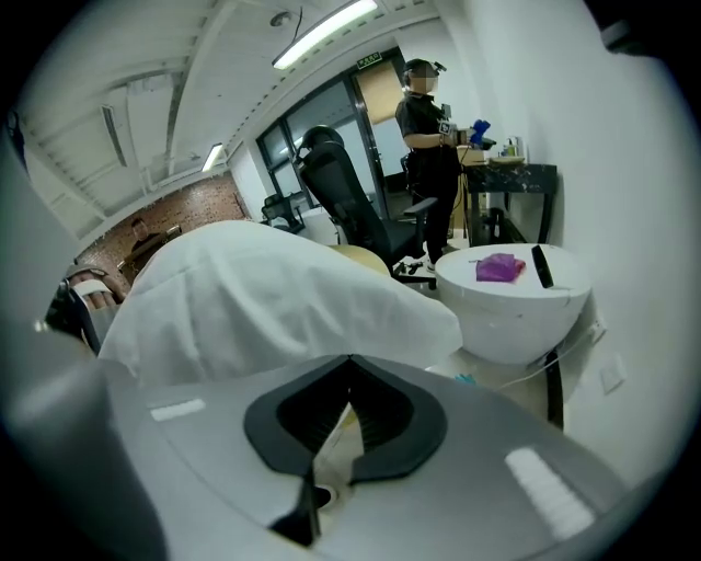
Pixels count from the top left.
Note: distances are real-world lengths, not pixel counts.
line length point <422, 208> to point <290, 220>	2.4m
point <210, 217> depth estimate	3.5m
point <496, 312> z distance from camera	0.5m
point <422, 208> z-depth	0.7m
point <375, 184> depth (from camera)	2.6m
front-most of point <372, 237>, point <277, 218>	Point <372, 237>
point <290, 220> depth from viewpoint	2.6m
